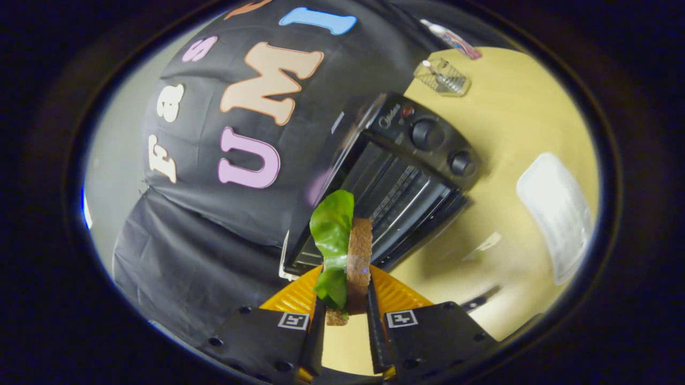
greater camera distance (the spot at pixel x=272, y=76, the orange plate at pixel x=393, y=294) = spot at pixel x=272, y=76
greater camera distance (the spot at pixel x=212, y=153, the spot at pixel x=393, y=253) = spot at pixel x=212, y=153
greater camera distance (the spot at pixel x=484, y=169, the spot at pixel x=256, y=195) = spot at pixel x=256, y=195
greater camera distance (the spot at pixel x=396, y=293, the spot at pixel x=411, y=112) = spot at pixel x=411, y=112
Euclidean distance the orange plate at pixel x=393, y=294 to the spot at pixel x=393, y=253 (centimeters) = 20.5
